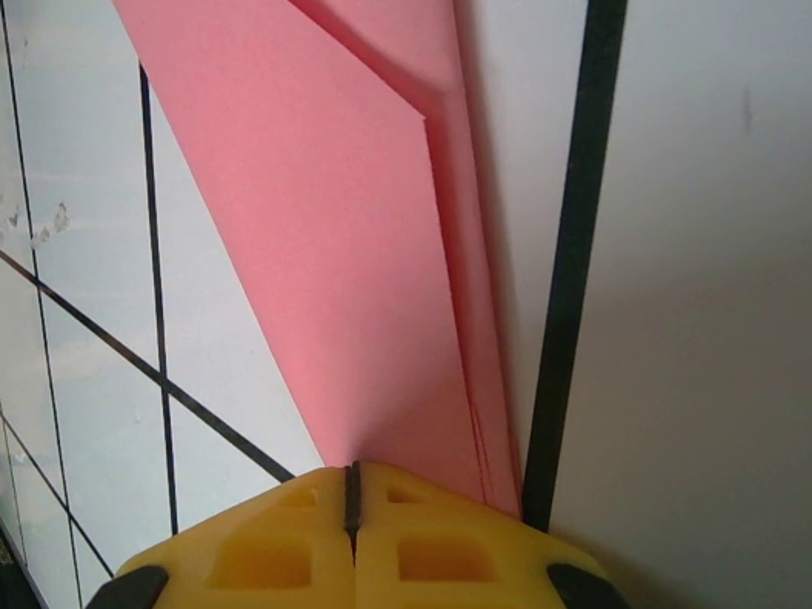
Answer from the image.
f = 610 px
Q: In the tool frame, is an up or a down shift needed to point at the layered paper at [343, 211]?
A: up
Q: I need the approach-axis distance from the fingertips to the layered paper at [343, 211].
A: 0.8 cm
